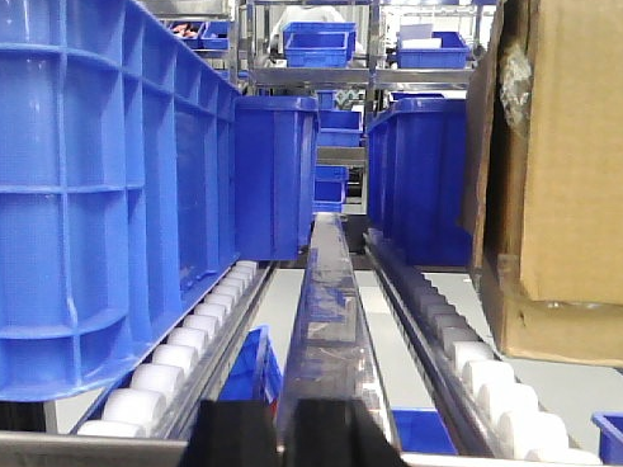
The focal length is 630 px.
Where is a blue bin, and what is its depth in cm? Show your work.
Location: (275, 127)
Edges: (272, 260), (276, 97)
Span in pixels = √((276 − 272)² + (260 − 97)²) = 163 px
Actual span ≈ 16.7 cm
Distance from the camera = focal length × actual span / span in pixels = 630 × 16.7 / 163 = 64.5 cm
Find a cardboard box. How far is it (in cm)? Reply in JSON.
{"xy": [575, 197], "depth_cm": 32.1}
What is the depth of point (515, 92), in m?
0.327
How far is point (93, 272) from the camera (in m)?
0.270
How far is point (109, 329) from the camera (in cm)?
28.5
